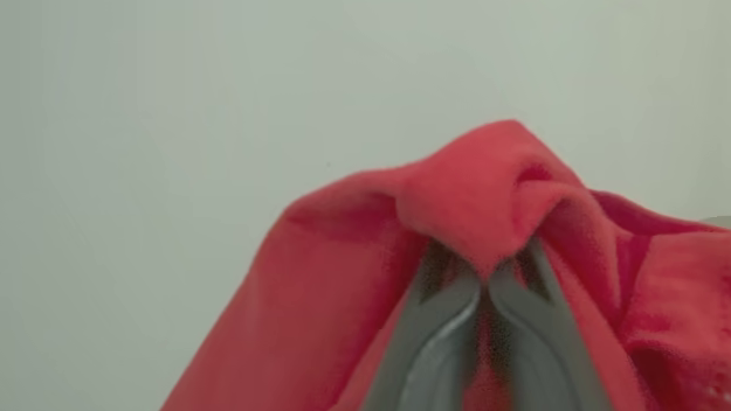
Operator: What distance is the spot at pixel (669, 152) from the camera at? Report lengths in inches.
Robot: I'd say 41.6 in.
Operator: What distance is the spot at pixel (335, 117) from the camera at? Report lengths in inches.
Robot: I'd say 25.1 in.
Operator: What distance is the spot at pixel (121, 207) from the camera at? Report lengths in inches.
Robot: I'd say 21.1 in.
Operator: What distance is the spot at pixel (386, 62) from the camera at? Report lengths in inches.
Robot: I'd say 26.1 in.
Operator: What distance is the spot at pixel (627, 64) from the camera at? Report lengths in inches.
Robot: I'd say 37.1 in.
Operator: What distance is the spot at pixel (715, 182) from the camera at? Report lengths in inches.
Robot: I'd say 46.2 in.
